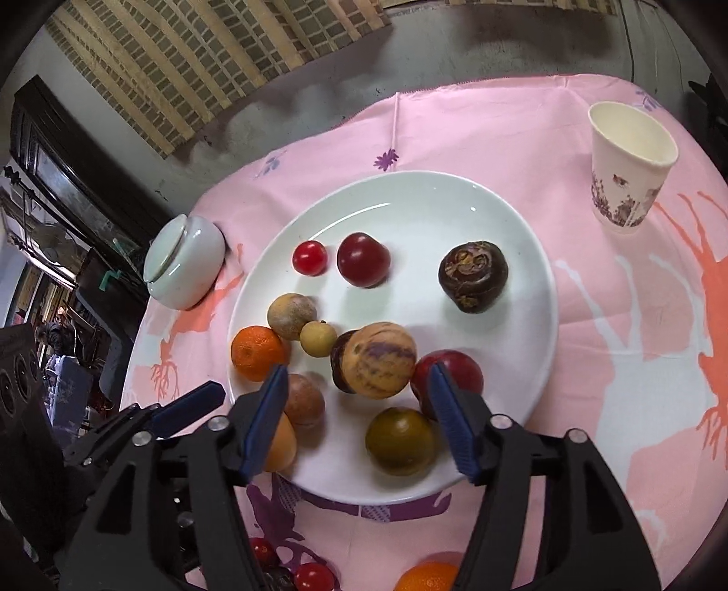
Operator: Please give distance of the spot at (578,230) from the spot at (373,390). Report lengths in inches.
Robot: roughly 7.5 in
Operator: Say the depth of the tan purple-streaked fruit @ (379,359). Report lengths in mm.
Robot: roughly 133 mm
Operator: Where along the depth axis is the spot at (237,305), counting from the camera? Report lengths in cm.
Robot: roughly 24.5 cm
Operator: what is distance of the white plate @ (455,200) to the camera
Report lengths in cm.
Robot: roughly 20.3 cm
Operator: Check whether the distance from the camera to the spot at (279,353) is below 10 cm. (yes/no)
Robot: no
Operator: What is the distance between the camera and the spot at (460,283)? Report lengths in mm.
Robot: roughly 166 mm
